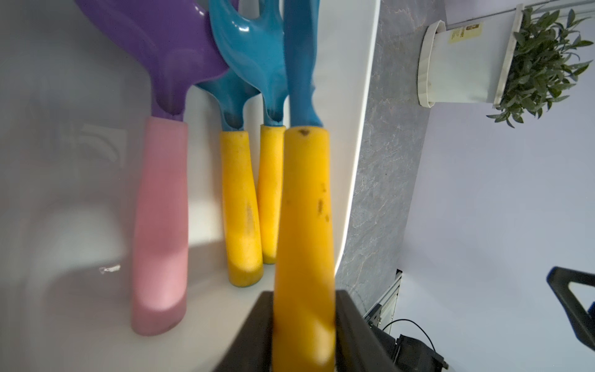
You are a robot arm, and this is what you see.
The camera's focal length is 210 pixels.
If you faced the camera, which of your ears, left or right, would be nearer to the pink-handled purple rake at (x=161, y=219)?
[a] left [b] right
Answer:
[b]
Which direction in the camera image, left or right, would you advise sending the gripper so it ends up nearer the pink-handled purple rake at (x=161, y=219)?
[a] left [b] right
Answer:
[a]
